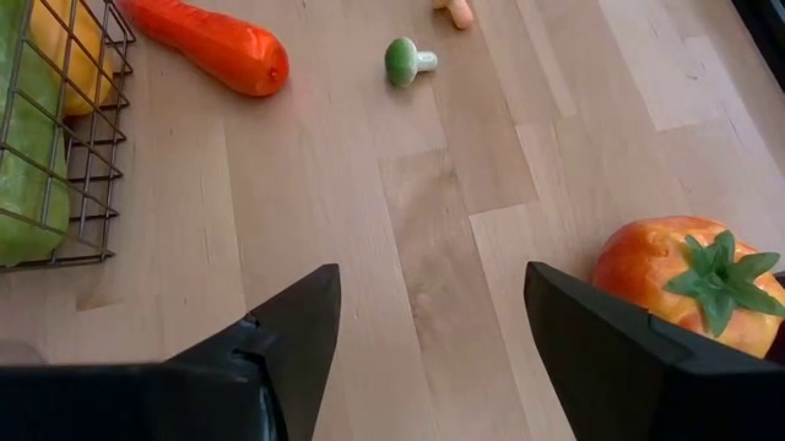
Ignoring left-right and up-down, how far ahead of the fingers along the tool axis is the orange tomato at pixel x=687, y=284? 2.4 inches
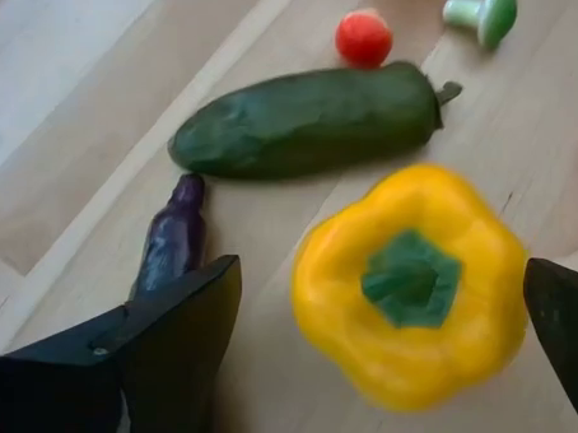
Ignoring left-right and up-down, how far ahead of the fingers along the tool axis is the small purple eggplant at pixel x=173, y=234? 2.3 inches
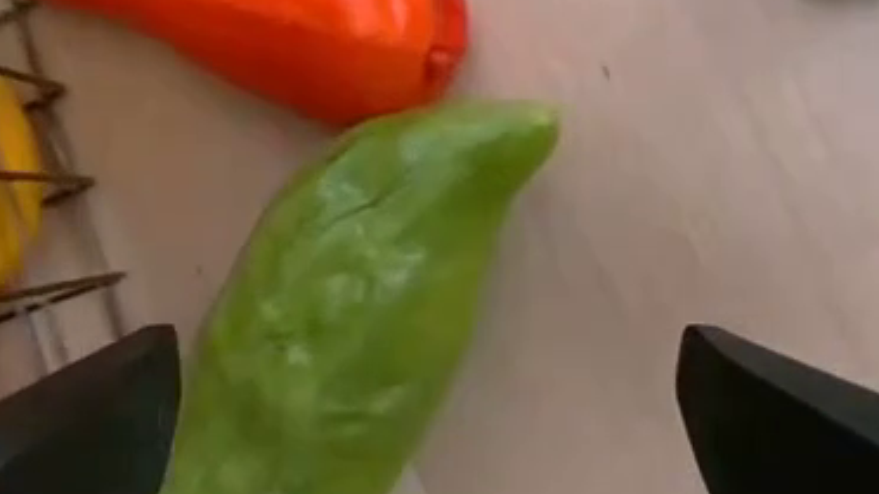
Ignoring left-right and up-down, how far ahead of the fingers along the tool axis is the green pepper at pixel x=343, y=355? 0.9 inches
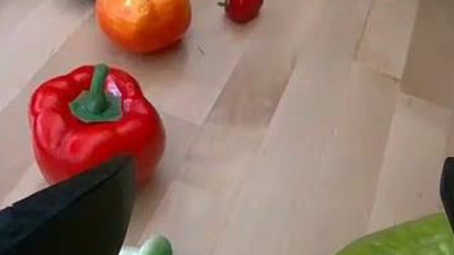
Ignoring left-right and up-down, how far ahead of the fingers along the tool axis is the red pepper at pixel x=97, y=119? 4.7 inches
